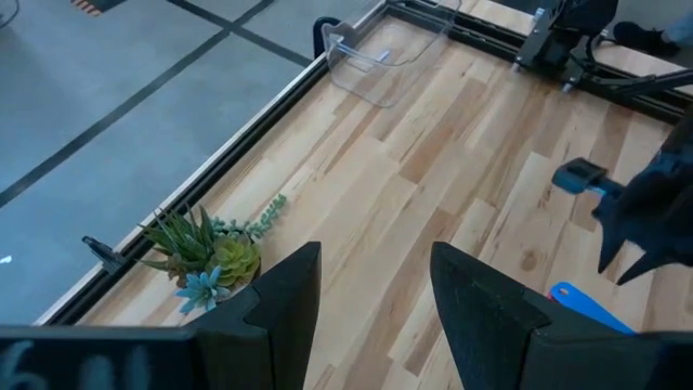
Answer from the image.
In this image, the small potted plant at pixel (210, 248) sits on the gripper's left.
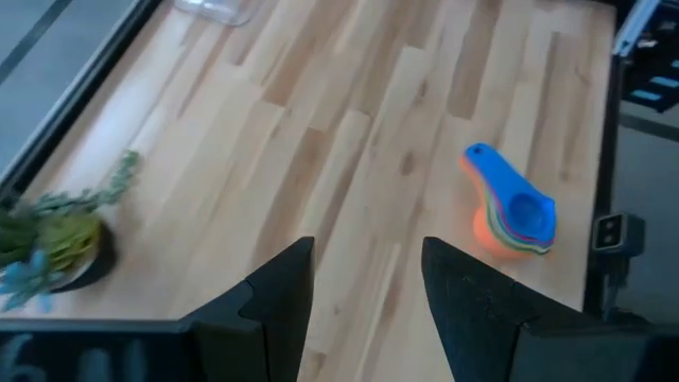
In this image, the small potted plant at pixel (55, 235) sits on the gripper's left.
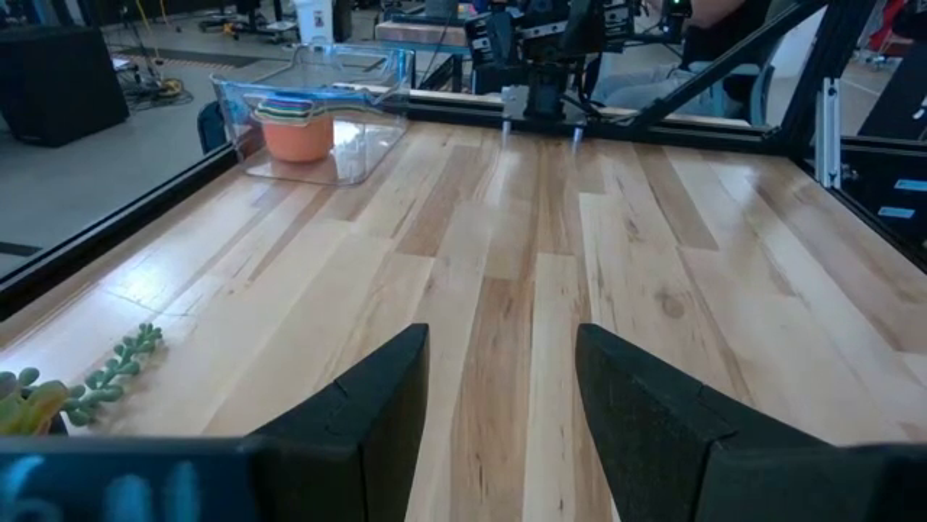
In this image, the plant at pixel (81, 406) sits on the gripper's left.
